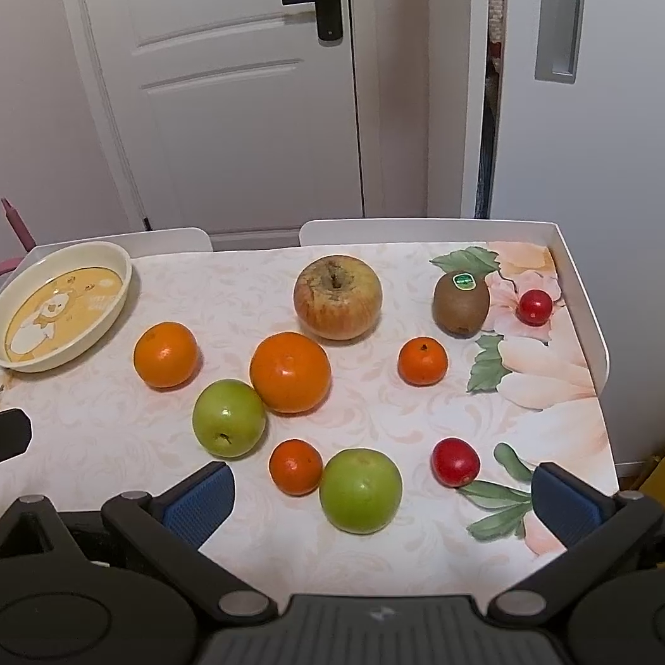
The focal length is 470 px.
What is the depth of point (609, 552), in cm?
6.7
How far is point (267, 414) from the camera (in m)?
0.357
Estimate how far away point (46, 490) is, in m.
0.306
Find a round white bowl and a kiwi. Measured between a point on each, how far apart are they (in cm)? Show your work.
Round white bowl: at (83, 255), depth ≈ 48.5 cm
Kiwi: at (460, 309), depth ≈ 39.0 cm
Difference across the image ≈ 44.0 cm
Depth difference = 48.5 - 39.0 = 9.5 cm
Total distance = sqrt(difference across the image^2 + depth difference^2) = sqrt(44.0^2 + 9.5^2) = 45.0 cm
